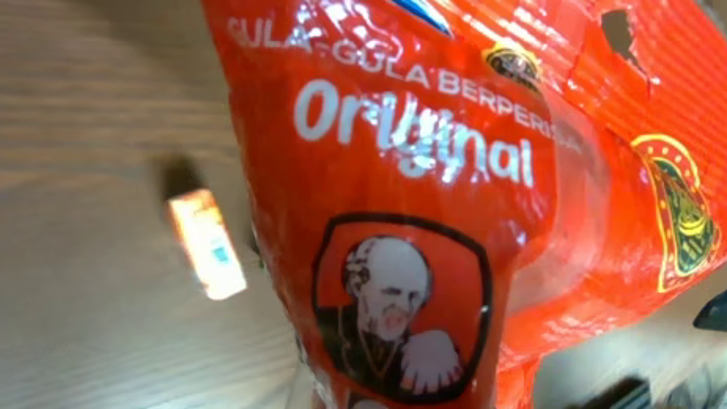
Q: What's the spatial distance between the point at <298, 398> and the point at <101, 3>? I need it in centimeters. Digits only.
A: 33.8
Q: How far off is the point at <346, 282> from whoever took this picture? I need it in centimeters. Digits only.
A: 6.6
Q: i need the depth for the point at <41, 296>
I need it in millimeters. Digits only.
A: 356
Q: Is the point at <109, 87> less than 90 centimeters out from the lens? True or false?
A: true
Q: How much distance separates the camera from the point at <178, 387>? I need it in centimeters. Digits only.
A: 39.5
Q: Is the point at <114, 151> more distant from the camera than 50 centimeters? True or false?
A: false
